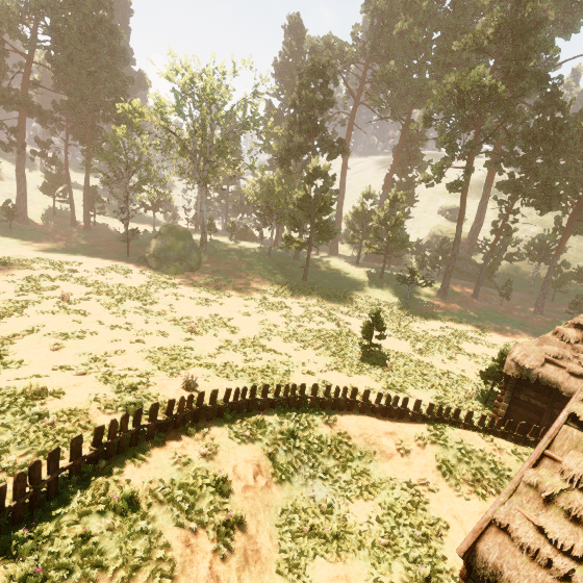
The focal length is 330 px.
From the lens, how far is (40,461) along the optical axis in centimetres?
741

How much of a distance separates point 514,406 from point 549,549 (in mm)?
11986

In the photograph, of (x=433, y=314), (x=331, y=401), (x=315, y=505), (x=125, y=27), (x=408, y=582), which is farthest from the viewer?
(x=125, y=27)

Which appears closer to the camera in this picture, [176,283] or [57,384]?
[57,384]

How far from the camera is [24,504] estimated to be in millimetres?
7210

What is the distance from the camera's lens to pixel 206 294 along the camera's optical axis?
3274 centimetres

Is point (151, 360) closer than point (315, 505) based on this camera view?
No

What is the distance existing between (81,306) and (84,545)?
1911cm

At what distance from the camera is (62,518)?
24.9 feet

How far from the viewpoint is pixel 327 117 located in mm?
60953

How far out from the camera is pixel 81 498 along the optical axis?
8.08 m

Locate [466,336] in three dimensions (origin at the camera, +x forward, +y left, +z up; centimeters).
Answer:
(2967, -1604, -418)

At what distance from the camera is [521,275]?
59.2 metres

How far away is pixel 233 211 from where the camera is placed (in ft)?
247

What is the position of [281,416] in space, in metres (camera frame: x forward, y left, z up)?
(14.50, 0.42, -5.57)

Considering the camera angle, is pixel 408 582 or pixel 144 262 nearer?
pixel 408 582

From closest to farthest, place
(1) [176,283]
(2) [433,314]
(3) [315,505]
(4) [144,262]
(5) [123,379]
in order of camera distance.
(3) [315,505] < (5) [123,379] < (1) [176,283] < (2) [433,314] < (4) [144,262]

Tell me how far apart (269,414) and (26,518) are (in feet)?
27.9

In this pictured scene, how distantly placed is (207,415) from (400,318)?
2626cm

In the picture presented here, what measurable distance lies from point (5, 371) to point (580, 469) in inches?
777

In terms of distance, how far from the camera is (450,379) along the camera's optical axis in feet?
68.9

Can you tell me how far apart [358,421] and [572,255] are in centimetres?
6881

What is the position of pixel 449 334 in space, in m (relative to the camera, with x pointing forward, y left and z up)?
(29.86, -14.48, -4.01)
